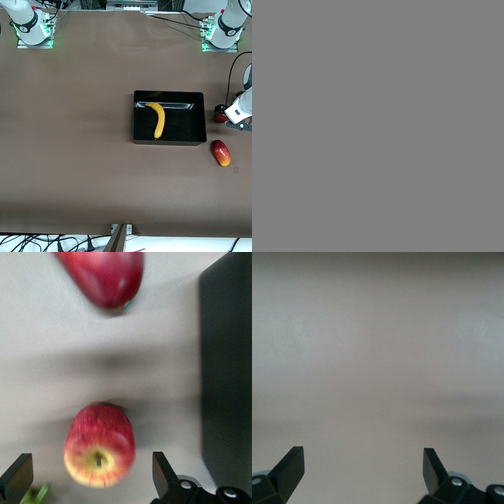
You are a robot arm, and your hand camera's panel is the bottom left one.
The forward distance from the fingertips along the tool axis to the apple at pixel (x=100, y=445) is 0.007 m.
